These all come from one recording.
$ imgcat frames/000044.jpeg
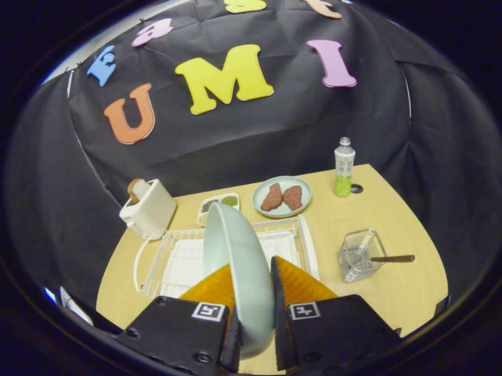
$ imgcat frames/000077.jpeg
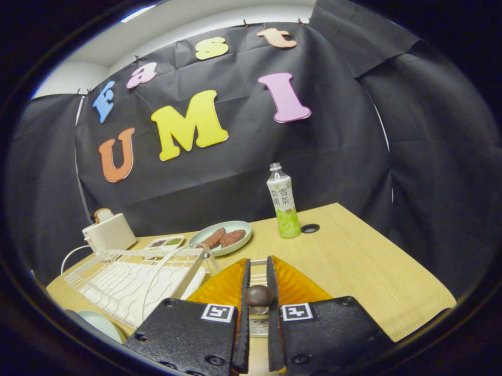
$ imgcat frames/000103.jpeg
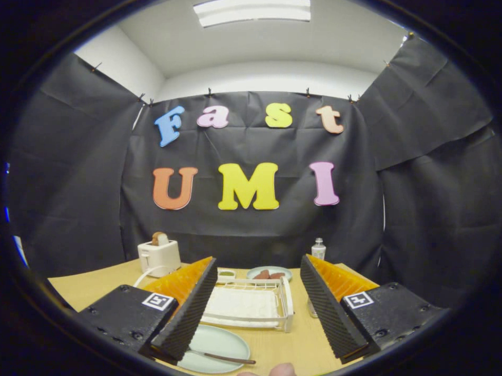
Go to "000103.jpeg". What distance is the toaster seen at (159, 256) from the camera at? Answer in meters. 0.556m
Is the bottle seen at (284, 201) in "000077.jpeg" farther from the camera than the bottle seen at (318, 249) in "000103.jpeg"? no
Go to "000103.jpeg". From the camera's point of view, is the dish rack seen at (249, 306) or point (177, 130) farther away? point (177, 130)
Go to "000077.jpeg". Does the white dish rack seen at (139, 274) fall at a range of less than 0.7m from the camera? yes
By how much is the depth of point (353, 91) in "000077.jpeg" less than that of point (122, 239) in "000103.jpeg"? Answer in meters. 0.312m
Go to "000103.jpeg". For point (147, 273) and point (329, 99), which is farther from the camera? point (329, 99)
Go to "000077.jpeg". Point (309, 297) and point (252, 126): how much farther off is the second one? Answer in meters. 0.584m
